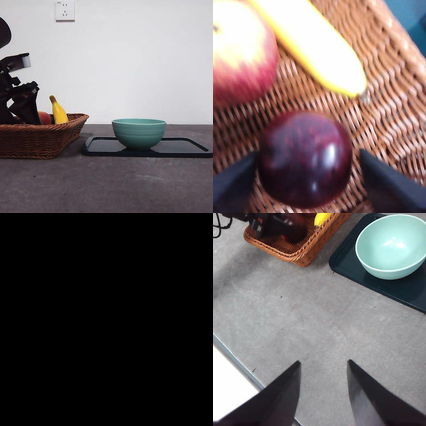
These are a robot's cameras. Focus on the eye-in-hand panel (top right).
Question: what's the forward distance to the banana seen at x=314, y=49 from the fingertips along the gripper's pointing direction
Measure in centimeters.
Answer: 4.9 centimeters

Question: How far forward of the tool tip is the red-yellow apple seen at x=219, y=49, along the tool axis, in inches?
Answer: 0.3 inches

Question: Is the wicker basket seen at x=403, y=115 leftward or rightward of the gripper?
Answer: right

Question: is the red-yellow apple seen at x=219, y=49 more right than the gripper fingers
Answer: no

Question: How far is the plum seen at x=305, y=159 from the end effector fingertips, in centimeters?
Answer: 2.4 centimeters

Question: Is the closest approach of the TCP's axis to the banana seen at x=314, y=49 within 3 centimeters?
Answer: no

